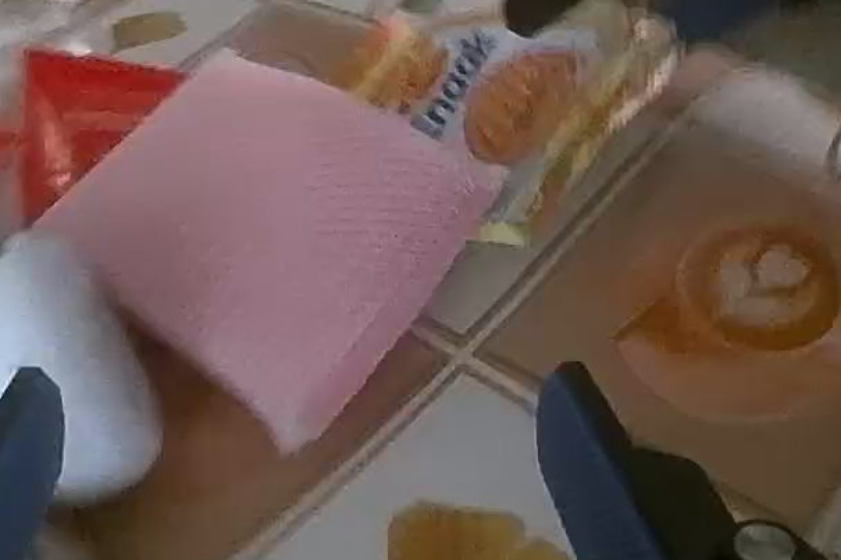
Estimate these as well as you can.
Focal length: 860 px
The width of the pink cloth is 9cm.
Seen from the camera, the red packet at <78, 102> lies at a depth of 27cm.
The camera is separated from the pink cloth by 21cm.
